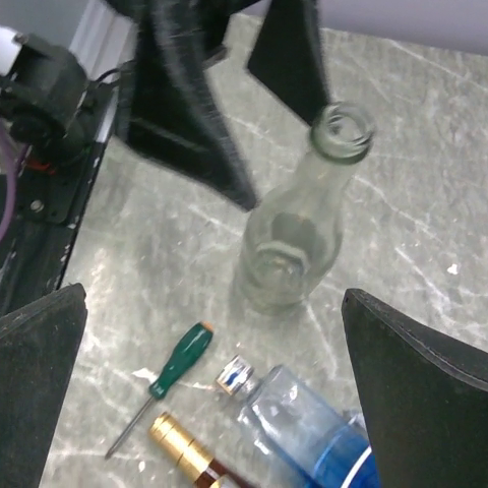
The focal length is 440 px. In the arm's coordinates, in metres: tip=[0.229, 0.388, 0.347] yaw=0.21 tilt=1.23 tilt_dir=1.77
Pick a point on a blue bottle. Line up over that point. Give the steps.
Blue bottle: pixel (317, 422)
Going straight down, the gripper lands at: (215, 371)
Offset right in the image ~ 0.092 m
Offset up in the image ~ -0.048 m
Image right, in the arm's axes = (cos(yaw), sin(yaw)) = (cos(0.21), sin(0.21)) = (0.978, 0.208)
Image up, in the arm's axes = (-sin(yaw), cos(yaw)) = (-0.208, 0.978)
Move = offset right * image right + offset up * image up = 0.092 * (0.978, 0.208) + (-0.048) * (-0.208, 0.978) = (0.100, -0.028) m
New position = tip + move = (0.229, 0.388) + (0.100, -0.028) = (0.329, 0.360) m
Length of the move = sqrt(0.100**2 + (-0.028)**2) = 0.104 m
Lined up to begin with (within 0.02 m)? 0.104 >= 0.02, so no
